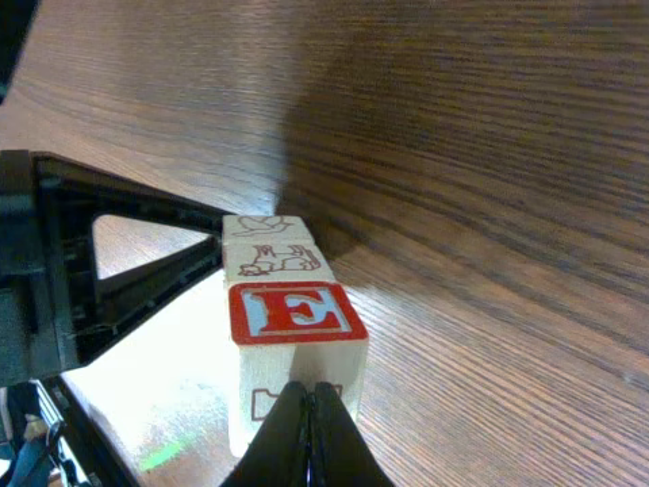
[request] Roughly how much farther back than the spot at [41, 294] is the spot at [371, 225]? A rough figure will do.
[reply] Something like 3 centimetres.
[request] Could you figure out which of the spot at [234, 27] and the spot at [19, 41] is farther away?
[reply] The spot at [234, 27] is more distant.
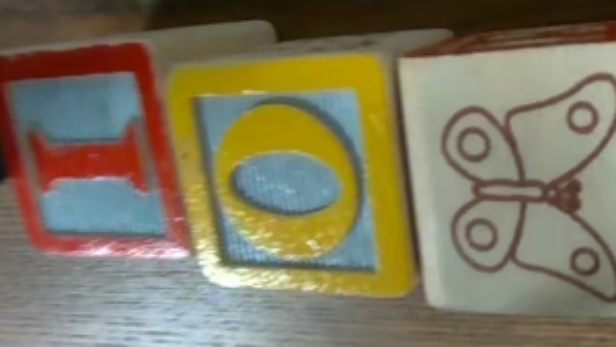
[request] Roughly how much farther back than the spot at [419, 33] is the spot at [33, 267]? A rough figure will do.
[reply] Something like 6 centimetres.
